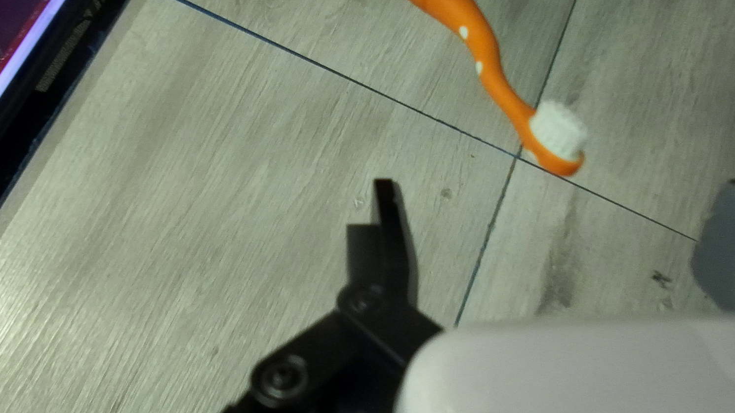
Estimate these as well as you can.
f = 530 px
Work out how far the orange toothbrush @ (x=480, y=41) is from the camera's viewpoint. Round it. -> 8 inches.
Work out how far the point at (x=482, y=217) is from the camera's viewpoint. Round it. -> 15 inches.
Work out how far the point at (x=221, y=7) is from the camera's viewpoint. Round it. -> 15 inches.
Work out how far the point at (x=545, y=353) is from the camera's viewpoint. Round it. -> 3 inches.
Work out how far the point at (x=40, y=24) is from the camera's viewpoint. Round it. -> 14 inches.
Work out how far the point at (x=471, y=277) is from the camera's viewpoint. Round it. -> 15 inches.
